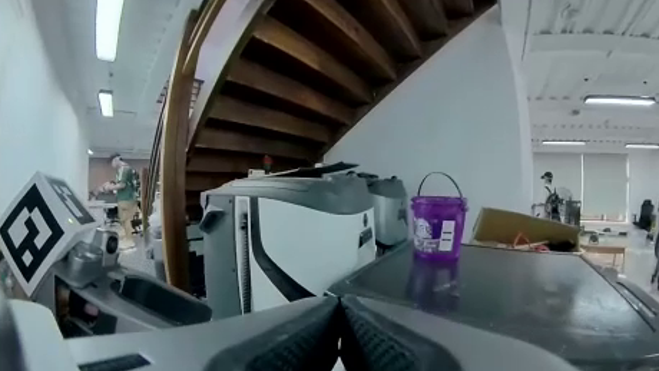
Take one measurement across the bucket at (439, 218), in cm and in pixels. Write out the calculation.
Actual span ≈ 14.3 cm
Edge pixels: (413, 216), (464, 216)
Apparent span = 464 − 413 = 51 px
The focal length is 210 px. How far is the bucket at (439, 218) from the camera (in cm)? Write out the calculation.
Distance = focal length × actual span ÷ apparent span = 210 × 14.3 ÷ 51 = 58.9 cm
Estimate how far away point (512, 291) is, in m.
0.343
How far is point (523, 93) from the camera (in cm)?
154.3
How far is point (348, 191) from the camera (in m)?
0.725
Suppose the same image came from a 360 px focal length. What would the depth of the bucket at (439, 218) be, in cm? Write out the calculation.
Distance = focal length × actual span ÷ apparent span = 360 × 14.3 ÷ 51 = 100.9 cm
